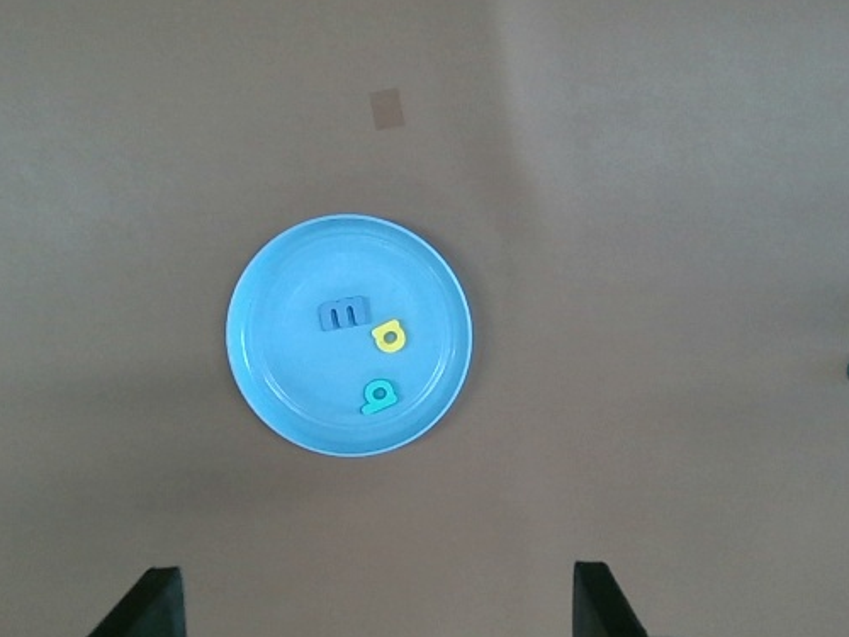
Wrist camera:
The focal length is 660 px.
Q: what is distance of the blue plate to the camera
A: Approx. 0.552 m
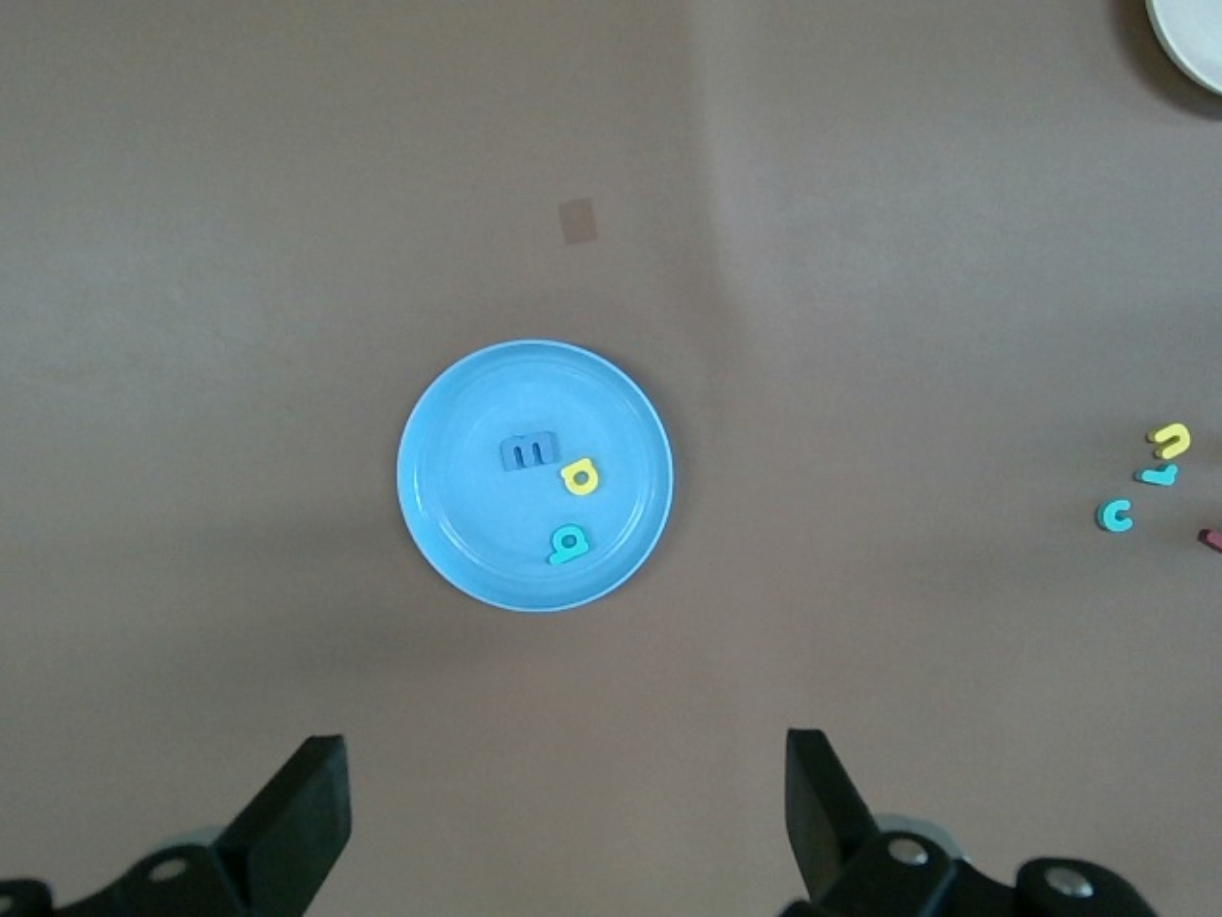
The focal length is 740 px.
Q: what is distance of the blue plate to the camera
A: Approx. 0.552 m
